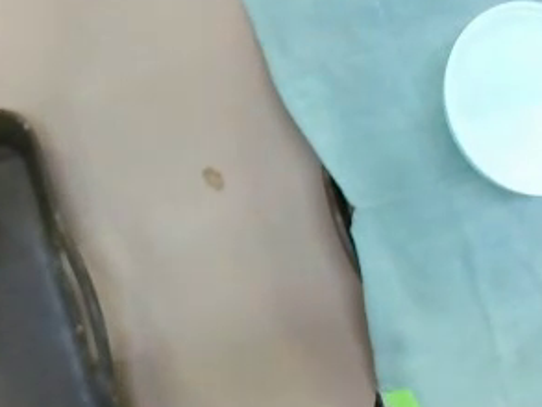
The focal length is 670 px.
Depth reading at pixel [496, 398], in centimeters?
42.3
Guess how far pixel [198, 171] is from the lens. (in centimeters)
43.0
What's the z-distance of pixel [119, 49] from the camera, in centimeters?
43.0
What depth would a depth sensor at the camera report for pixel [402, 222], in centimeters?
42.5
what is distance of pixel [369, 80] to the camera
(in centimeters)
43.1
Guess how far pixel [341, 387] is from the lens. (in centimeters)
42.8
